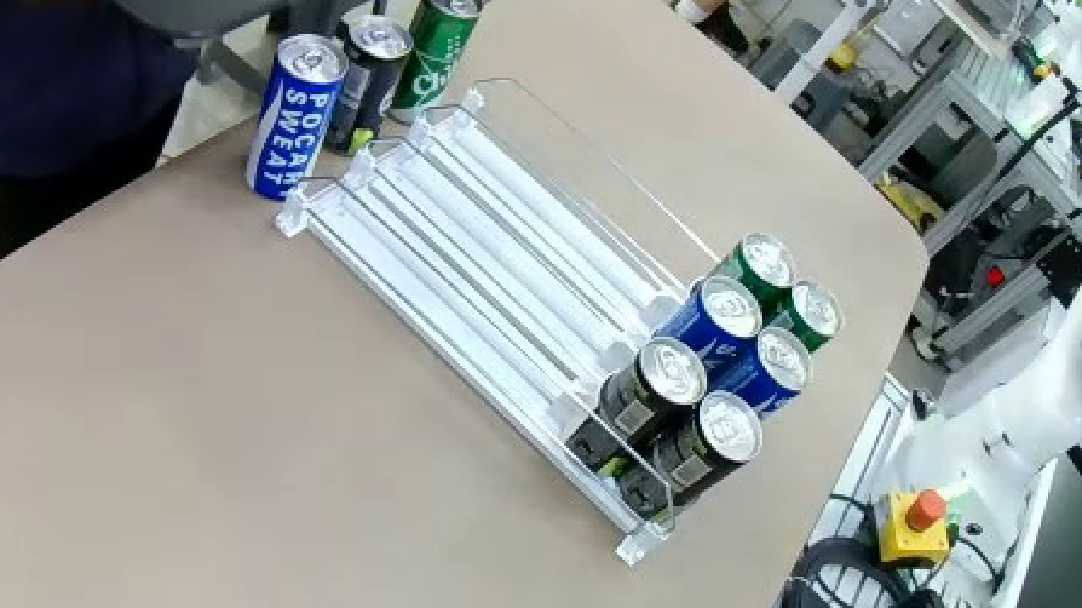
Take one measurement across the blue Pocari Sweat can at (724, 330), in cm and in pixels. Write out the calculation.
Physical size ≈ 5.3 cm
Edge pixels: (688, 300), (746, 348)
Apparent size = √((746 − 688)² + (348 − 300)²) = 75 px
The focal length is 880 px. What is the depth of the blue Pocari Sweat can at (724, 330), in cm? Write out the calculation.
Distance = focal length × physical size / apparent size = 880 × 5.3 / 75 = 62.2 cm
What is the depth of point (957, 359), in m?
2.38
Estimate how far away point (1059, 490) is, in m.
1.01
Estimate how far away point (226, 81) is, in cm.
191.1
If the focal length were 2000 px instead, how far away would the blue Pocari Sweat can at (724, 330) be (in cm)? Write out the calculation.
Distance = focal length × physical size / apparent size = 2000 × 5.3 / 75 = 141.3 cm
